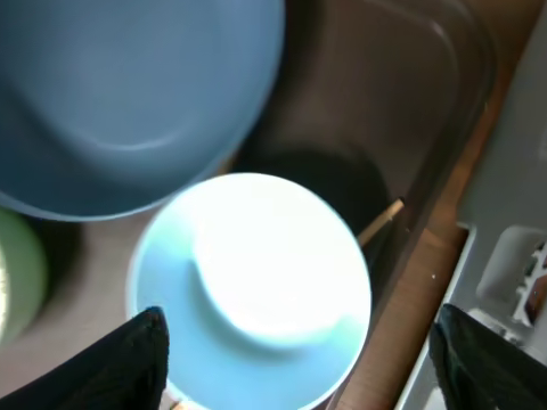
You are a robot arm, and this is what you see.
Q1. Work out how far pixel [339, 174] is from the camera's viewpoint. Tell me briefly.
A1. Roughly 0.228 meters from the viewpoint.

Q2. How far does pixel [164, 154] lie from the point of view of this shot? Tell me briefly.
A2. Its depth is about 0.241 meters.

Q3. Depth of pixel [348, 379] from the viewer? Tell me briefly.
A3. 0.227 meters, roughly.

Q4. Depth estimate for pixel [282, 117], please. Tell me briefly.
A4. About 0.232 meters from the camera.

Q5. From the camera's point of view, is pixel [262, 137] more than 0.6 meters away?
A5. no

Q6. Measure the straight-line distance from pixel [339, 174] to pixel [293, 257]. Tell me briefly.
A6. Somewhere around 0.059 meters.

Q7. Let me know the depth of pixel [269, 324]. Tell me briefly.
A7. Maybe 0.230 meters.

